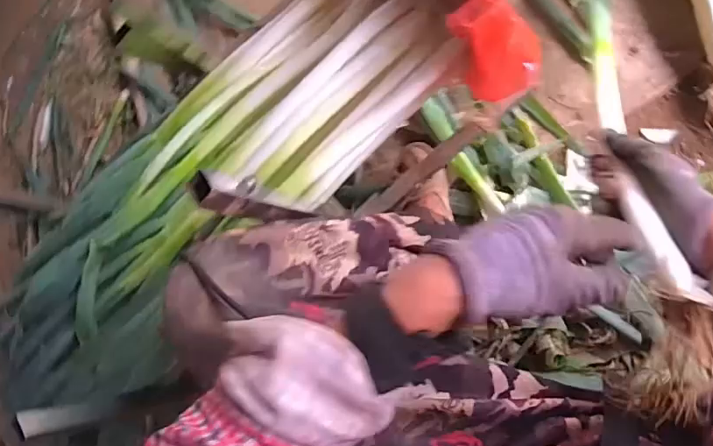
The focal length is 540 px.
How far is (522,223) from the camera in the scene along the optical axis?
29.7 cm

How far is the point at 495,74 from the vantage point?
515mm

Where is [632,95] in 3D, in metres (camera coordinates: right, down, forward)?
(0.401, -0.191, 0.706)

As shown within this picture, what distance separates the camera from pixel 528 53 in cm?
49.4

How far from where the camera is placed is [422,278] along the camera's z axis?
0.280 meters

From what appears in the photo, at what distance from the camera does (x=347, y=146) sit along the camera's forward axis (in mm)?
592

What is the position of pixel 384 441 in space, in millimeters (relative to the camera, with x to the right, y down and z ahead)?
(15, 167, 392)

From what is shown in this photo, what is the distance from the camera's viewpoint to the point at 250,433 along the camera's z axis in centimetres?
28.1

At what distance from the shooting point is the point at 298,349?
278 mm

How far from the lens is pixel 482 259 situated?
10.93 inches

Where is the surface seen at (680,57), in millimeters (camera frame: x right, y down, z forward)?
(461, -245, 655)

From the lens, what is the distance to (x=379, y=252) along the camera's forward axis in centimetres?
45.1
